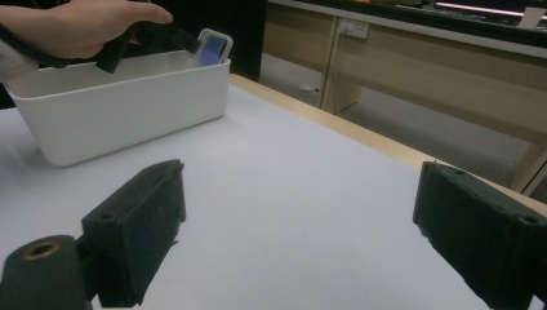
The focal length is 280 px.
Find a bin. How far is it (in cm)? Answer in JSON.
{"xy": [128, 110], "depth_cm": 35.8}
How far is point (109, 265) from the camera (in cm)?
6.1
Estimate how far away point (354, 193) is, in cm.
35.1
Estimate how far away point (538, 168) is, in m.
1.341
